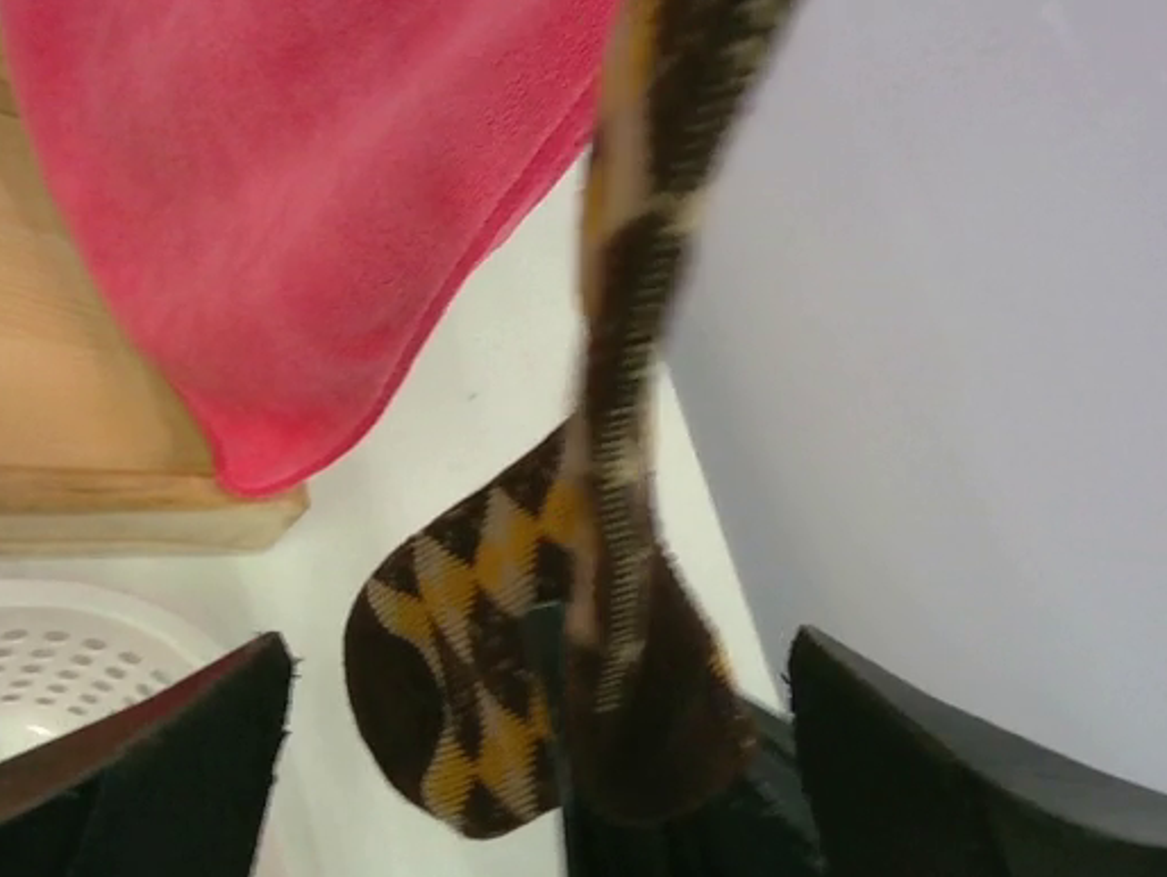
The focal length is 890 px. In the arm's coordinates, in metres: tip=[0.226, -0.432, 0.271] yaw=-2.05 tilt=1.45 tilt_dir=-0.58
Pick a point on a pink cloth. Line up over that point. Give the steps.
Pink cloth: pixel (284, 169)
Where the gripper would land: (100, 868)
Error right in the image ≈ -0.033 m (as if seen from straight overhead; perspective puts the point's pixel right of the landing spot)
Error up in the image ≈ 0.186 m
Image right, in the arm's axes = (cos(yaw), sin(yaw)) = (cos(-2.05), sin(-2.05)) = (-0.461, -0.887)
Image up, in the arm's axes = (-sin(yaw), cos(yaw)) = (0.887, -0.461)
Move = error right · image right + error up · image up = -0.033 · (-0.461, -0.887) + 0.186 · (0.887, -0.461) = (0.180, -0.056) m
New position = tip + move = (0.226, -0.432) + (0.180, -0.056) = (0.406, -0.488) m
Distance to move = √(0.180² + (-0.056)²) = 0.189 m
Lined up before moving (within 0.02 m)? 0.189 ≥ 0.02, so no
